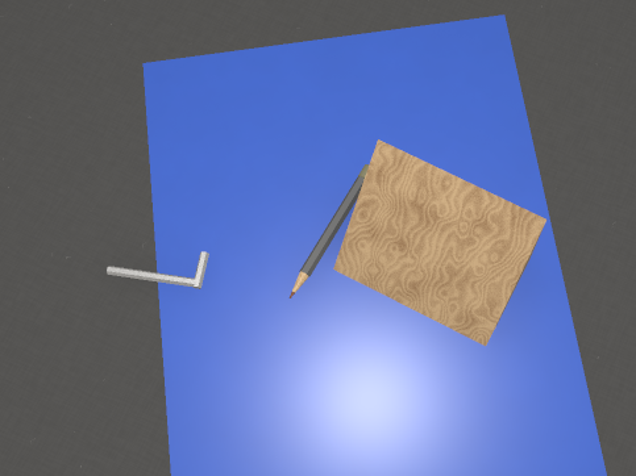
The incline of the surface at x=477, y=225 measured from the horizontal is 48 deg.
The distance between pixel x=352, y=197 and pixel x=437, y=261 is 10 cm.
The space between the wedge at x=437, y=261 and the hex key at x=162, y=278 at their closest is 10 cm.
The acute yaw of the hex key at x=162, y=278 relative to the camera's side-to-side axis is 10 deg.
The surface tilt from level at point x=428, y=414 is 0 deg.
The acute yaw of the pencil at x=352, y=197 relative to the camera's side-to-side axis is 59 deg.
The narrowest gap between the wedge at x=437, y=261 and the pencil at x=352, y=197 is 1 cm.
